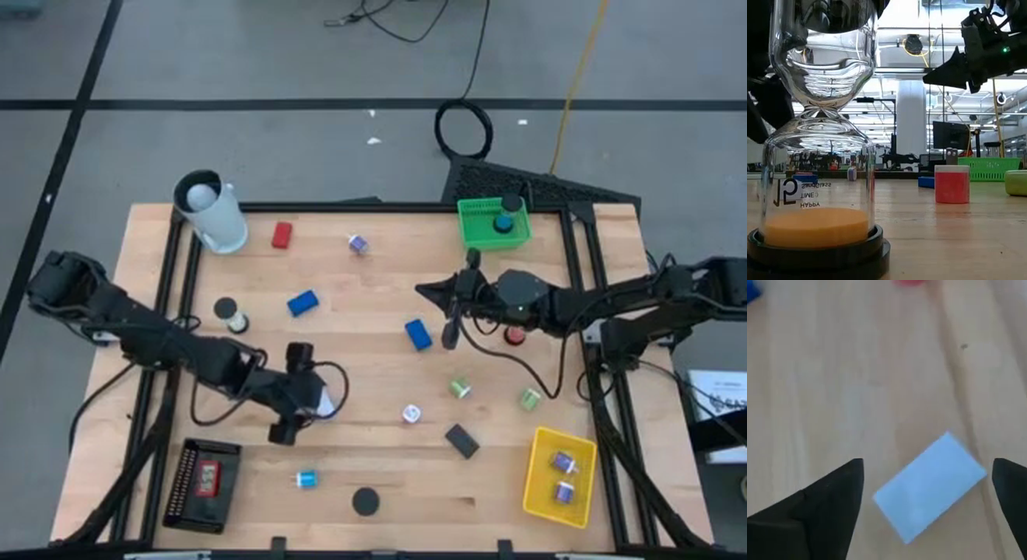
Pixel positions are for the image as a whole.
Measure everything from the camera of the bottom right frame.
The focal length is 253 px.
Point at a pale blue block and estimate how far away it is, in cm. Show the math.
Location: (930, 485)
Endpoints: (889, 521), (967, 451)
Size in the image = √((967 - 889)² + (521 - 451)²) = 105 px
Real size ≈ 6.1 cm
Depth = focal length × real size / size in the image = 253 × 6.1 / 105 = 14.7 cm
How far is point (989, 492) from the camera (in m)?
0.155
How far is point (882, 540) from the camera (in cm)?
15.6
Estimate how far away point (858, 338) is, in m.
0.200
